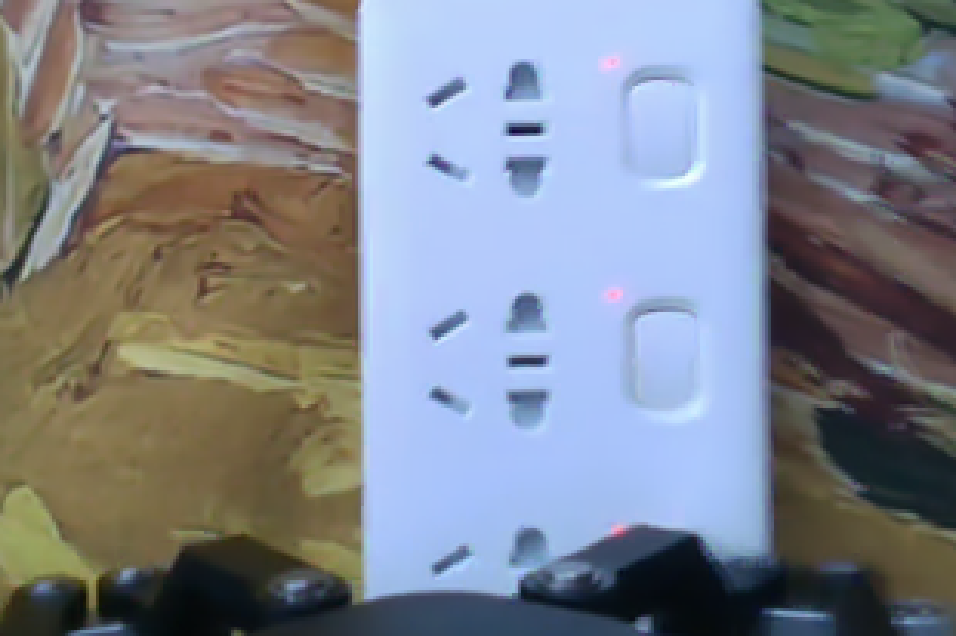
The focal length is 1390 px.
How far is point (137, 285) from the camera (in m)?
0.281
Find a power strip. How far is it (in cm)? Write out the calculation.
Position in the image: (562, 75)
Edge pixels: (363, 263), (764, 257)
Span in pixels = sqrt((764 - 363)**2 + (263 - 257)**2) = 401 px
Actual span ~ 7.0 cm
Depth = focal length * actual span / span in pixels = 1390 * 7.0 / 401 = 24.3 cm
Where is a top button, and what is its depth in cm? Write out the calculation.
Position in the image: (658, 97)
Edge pixels: (661, 78), (661, 177)
Span in pixels = 177 - 78 = 99 px
Actual span ~ 1.8 cm
Depth = focal length * actual span / span in pixels = 1390 * 1.8 / 99 = 25.3 cm
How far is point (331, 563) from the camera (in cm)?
28.1
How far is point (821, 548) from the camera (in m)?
0.285
